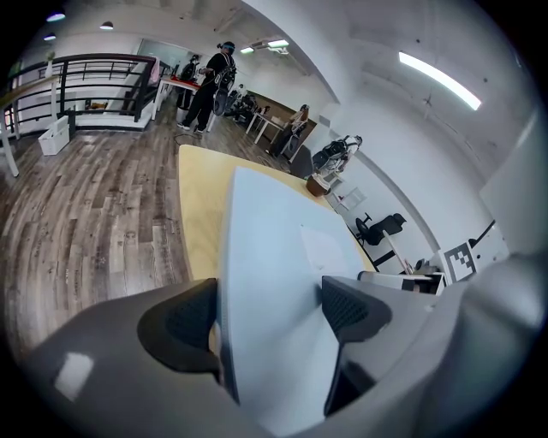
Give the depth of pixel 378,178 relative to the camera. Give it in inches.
91.9 inches

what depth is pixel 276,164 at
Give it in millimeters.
3152 millimeters

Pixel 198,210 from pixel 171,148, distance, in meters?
1.900 meters

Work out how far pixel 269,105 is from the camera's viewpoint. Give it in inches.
170.1 inches

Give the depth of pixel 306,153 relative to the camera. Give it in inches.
57.6 inches

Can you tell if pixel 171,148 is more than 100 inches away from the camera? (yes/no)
no

